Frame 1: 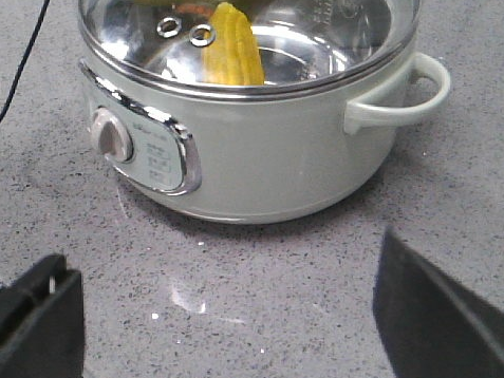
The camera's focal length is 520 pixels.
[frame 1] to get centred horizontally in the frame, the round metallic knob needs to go right.
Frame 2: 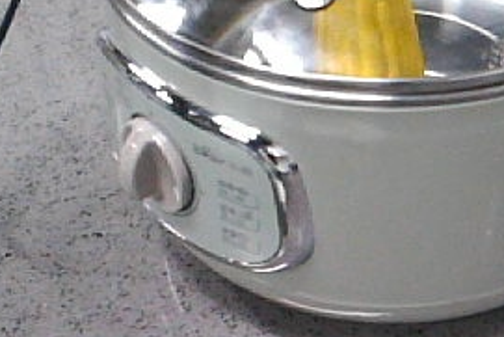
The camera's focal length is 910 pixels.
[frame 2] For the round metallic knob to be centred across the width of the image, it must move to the right.
